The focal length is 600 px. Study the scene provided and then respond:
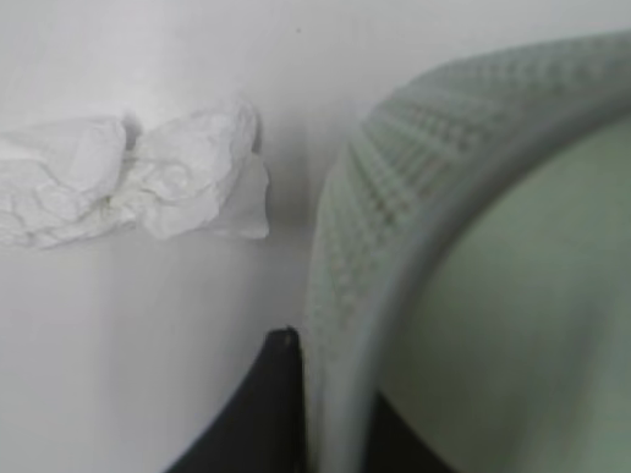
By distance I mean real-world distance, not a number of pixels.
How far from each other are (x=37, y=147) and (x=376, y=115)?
10.7 cm

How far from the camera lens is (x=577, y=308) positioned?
0.557 ft

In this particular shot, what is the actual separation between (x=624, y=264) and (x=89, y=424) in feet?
0.588

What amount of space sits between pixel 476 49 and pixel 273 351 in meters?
0.143

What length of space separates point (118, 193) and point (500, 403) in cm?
12.9

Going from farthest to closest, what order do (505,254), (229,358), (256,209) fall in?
(229,358)
(256,209)
(505,254)

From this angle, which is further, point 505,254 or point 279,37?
point 279,37

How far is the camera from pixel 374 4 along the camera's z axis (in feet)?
0.651

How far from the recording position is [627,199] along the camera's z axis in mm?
165

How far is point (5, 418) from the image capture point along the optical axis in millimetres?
207

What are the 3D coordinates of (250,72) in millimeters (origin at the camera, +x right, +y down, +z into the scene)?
(-22, -54, 197)

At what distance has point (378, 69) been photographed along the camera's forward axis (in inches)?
7.96

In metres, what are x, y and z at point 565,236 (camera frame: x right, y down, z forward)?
(0.068, 0.000, 0.166)

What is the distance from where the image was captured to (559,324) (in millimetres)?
170

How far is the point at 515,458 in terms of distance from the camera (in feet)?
0.569

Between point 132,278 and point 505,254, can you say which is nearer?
point 505,254

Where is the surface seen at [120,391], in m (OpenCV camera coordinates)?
(-0.068, 0.054, 0.211)

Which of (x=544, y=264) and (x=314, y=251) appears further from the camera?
(x=314, y=251)

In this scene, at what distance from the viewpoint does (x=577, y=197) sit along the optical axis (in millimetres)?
163

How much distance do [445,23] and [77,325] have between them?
16.1 centimetres

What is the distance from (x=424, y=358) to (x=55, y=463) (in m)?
0.140

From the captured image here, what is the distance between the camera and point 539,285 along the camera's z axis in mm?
167

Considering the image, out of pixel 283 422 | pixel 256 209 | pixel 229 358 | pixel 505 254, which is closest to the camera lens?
pixel 283 422
